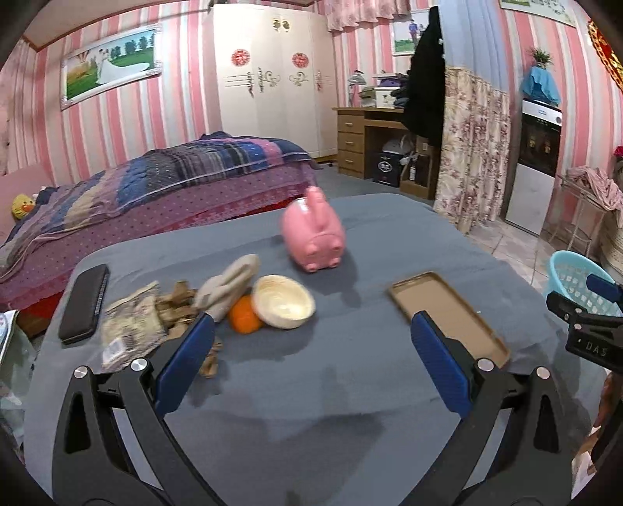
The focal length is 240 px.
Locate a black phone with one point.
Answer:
[84, 304]

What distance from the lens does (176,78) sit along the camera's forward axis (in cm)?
197.2

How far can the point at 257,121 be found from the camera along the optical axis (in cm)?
231.2

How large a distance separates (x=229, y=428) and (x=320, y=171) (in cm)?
275.0

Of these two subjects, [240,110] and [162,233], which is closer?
[162,233]

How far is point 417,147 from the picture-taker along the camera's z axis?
5.741 feet

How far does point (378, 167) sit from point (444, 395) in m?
2.35

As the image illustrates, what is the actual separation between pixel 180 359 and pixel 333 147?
3264 millimetres

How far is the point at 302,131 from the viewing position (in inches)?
105.32

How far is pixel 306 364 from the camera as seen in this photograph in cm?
18.9

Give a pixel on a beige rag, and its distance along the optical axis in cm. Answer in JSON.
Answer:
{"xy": [230, 284], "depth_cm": 20.5}

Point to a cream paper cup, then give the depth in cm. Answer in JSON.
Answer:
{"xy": [284, 300], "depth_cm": 22.8}

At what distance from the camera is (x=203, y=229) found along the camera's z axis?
0.40 metres

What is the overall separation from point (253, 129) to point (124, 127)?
157.9 cm

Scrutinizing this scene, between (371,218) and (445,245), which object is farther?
(371,218)

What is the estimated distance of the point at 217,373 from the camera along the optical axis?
0.588ft

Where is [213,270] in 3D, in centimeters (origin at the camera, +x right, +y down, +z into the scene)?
(-13.0, 3.0, 30.0)

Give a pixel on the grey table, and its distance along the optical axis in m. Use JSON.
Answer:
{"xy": [312, 374], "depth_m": 0.181}

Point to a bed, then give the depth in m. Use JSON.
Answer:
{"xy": [156, 187], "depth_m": 0.875}

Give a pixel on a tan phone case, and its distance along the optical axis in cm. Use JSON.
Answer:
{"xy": [448, 315], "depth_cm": 21.6}

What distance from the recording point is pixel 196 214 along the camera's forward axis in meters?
1.01

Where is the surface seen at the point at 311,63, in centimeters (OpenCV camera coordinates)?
(0.2, -225.4, 231.7)

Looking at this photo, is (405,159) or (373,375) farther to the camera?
(405,159)
